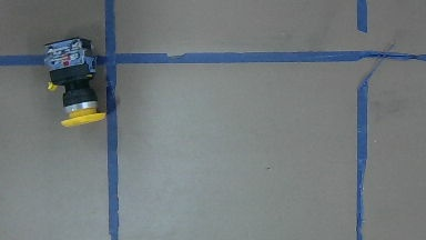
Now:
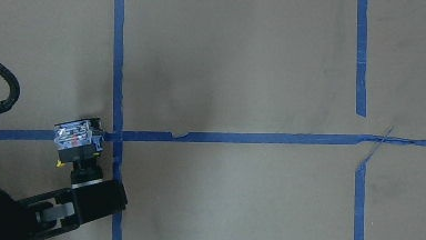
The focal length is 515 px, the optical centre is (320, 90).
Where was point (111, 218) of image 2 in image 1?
[106, 143]
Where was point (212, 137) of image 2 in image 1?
[209, 57]
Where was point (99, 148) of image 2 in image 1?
[92, 69]
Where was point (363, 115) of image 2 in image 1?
[364, 30]
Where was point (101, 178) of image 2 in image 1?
[95, 100]
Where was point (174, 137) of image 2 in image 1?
[170, 58]
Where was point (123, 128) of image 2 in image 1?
[116, 50]
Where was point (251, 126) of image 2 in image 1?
[249, 44]
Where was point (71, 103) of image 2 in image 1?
[62, 26]
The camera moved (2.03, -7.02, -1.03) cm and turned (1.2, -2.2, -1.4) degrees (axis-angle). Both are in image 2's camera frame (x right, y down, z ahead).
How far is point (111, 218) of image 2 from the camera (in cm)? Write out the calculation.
Match in image 1: (106, 143)
Lens distortion: small
With the camera's turn undone = (106, 143) rotated by (-1.2, 2.2, 1.4) degrees = (127, 148)
Shift in y = 148 − 218 = -70 px
Pixels from centre = 148 − 90 = 58 px
Depth = (focal length × move down − pixels from centre × move ahead) ÷ shift = (515 × (-7.02) − 58 × (-1.03)) ÷ (-70) = (-3615.3 − (-59.74)) ÷ (-70) = -3555.56 ÷ (-70) = 50.8 cm
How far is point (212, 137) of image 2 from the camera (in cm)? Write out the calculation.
Match in image 1: (209, 57)
Lens distortion: small
With the camera's turn undone = (209, 57) rotated by (-1.2, 2.2, 1.4) degrees = (230, 66)
Shift in y = 66 − 137 = -71 px
Pixels from centre = 66 − 90 = -24 px
Depth = (focal length × move down − pixels from centre × move ahead) ÷ shift = (515 × (-7.02) − (-24) × (-1.03)) ÷ (-71) = (-3615.3 − 24.72) ÷ (-71) = -3640.02 ÷ (-71) = 51.3 cm
